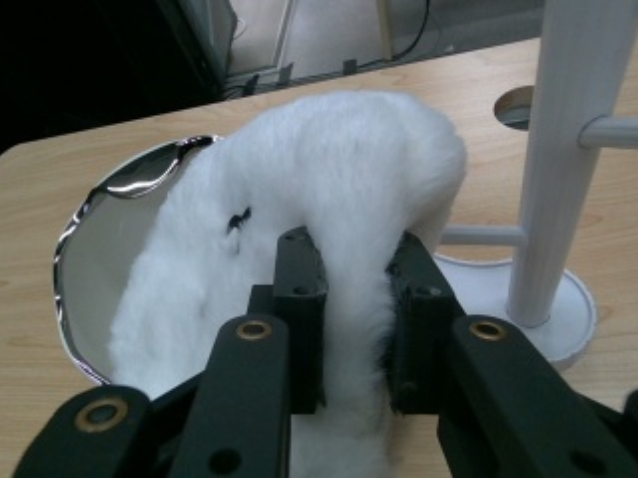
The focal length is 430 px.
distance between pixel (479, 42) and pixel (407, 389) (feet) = 5.3
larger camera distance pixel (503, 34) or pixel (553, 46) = pixel (503, 34)
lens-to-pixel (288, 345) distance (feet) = 0.2
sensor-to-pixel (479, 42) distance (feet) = 4.7
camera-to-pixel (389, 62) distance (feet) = 4.9
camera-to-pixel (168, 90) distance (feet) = 4.5
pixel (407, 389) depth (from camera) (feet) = 0.3
